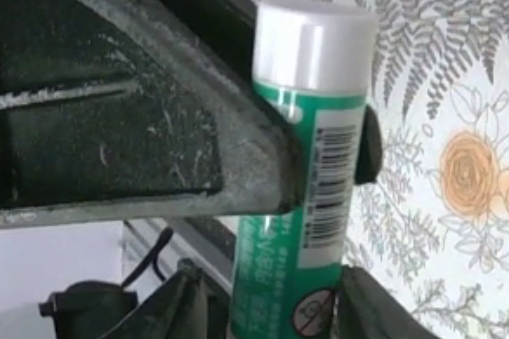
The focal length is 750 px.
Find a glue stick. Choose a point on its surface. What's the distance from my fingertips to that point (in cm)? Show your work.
Where the fingertips would meet: pixel (270, 280), depth ≈ 14.9 cm
Glue stick: pixel (315, 35), depth ≈ 11.4 cm
Forward = object depth - fingertip depth = 11.4 - 14.9 = -3.5 cm
Right of the fingertips ≈ 0.7 cm
Down from the fingertips ≈ -4.1 cm
Straight-line distance = √(forward² + right² + down²) = √((-3.5)² + 0.7² + (-4.1)²) = 5.4 cm
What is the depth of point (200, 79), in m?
0.122
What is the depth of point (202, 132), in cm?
12.5
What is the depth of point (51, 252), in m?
0.859
